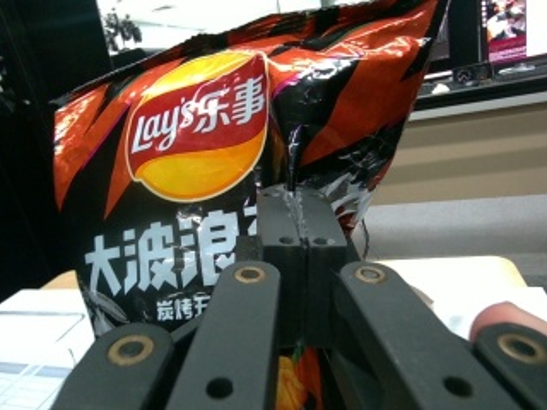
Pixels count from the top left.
The z-distance from the camera to the chip bag at (197,171) is 124 mm.
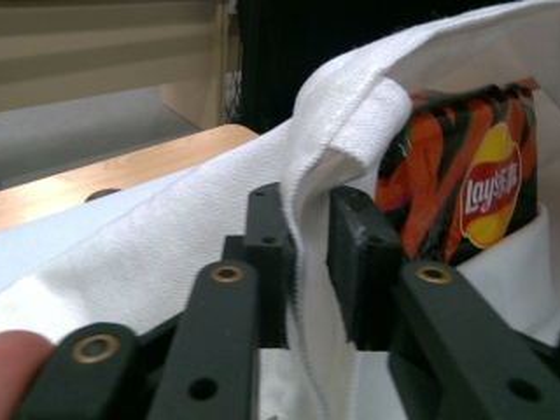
The z-distance from the camera to the surface at (177,21) is 1575 mm.
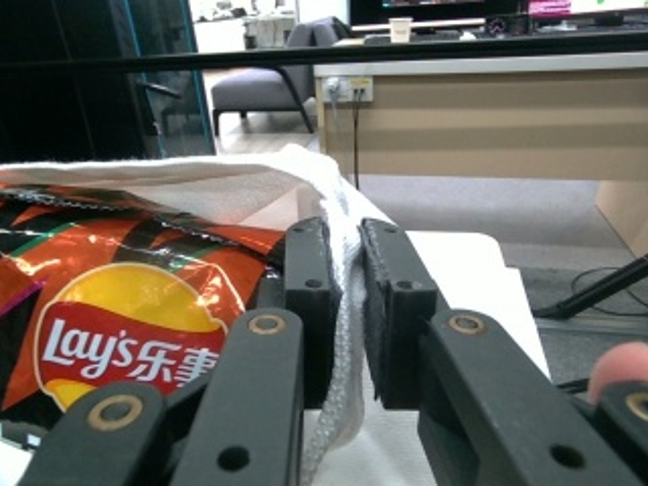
The z-distance from the camera to the crisps at (92,304) is 158 mm.
